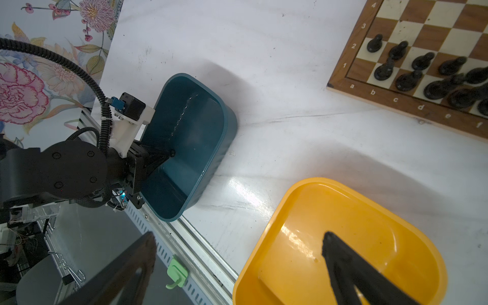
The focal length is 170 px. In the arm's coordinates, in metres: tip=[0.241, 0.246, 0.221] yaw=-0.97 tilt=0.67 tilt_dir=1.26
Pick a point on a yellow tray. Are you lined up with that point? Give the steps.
Yellow tray: pixel (283, 275)
Going straight down, the gripper lands at: (291, 182)
Offset right in the picture ≈ -0.014 m
Offset up in the picture ≈ -0.144 m
Picture right, in the arm's axes = (cos(yaw), sin(yaw)) = (cos(-0.97), sin(-0.97)) = (0.565, -0.825)
Picture up, in the arm's axes = (-sin(yaw), cos(yaw)) = (0.825, 0.565)
Move = offset right × picture right + offset up × picture up = -0.014 × (0.565, -0.825) + (-0.144) × (0.825, 0.565) = (-0.127, -0.070) m
New position = tip + move = (0.241, 0.246) + (-0.127, -0.070) = (0.114, 0.176) m
Length of the move = √((-0.127)² + (-0.070)²) = 0.145 m
Lined up (within 0.02 m)? 0.145 ≥ 0.02, so no
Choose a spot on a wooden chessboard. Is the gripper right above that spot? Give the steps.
Wooden chessboard: pixel (414, 18)
Going straight down, the gripper lands at: (291, 182)
Offset right in the picture ≈ 0.152 m
Offset up in the picture ≈ 0.197 m
Picture right, in the arm's axes = (cos(yaw), sin(yaw)) = (cos(-0.97), sin(-0.97)) = (0.565, -0.825)
Picture up, in the arm's axes = (-sin(yaw), cos(yaw)) = (0.825, 0.565)
Move = offset right × picture right + offset up × picture up = 0.152 × (0.565, -0.825) + 0.197 × (0.825, 0.565) = (0.248, -0.014) m
New position = tip + move = (0.241, 0.246) + (0.248, -0.014) = (0.489, 0.232) m
Length of the move = √(0.248² + (-0.014)²) = 0.248 m
Lined up (within 0.02 m)? 0.248 ≥ 0.02, so no
